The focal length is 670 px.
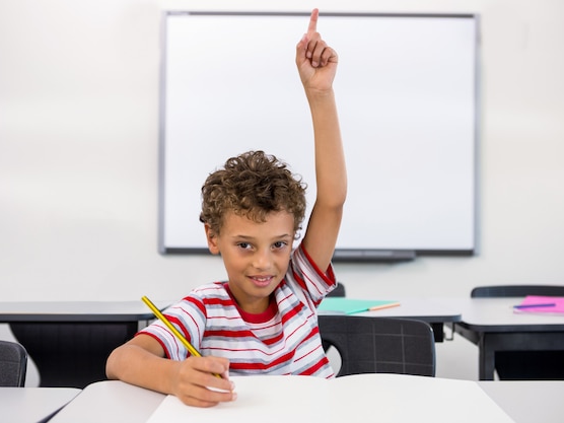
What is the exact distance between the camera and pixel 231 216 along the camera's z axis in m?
1.24

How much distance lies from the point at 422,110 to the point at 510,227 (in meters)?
0.81

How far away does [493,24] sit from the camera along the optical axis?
12.1ft

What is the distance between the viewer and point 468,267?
3.68 meters

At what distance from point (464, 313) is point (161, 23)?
236 cm

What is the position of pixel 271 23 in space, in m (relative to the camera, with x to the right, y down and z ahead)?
(-0.06, -1.03, 3.67)

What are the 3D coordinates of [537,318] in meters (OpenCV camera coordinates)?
(0.79, 0.33, 2.08)

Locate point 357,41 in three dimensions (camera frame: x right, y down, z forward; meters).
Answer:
(0.42, -0.94, 3.69)

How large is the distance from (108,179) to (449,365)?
2143 mm

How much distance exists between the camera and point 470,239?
3647 mm

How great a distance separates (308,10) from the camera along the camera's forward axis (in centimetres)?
369

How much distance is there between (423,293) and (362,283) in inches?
13.4

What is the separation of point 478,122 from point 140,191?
6.18ft

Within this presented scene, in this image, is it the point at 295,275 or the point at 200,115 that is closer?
the point at 295,275

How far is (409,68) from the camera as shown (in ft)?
12.1

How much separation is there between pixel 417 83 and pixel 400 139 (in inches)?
12.8

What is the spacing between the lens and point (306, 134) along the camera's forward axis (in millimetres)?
3674

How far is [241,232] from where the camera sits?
48.1 inches

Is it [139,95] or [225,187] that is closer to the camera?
[225,187]

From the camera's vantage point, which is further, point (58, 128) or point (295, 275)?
point (58, 128)

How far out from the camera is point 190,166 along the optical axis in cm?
366
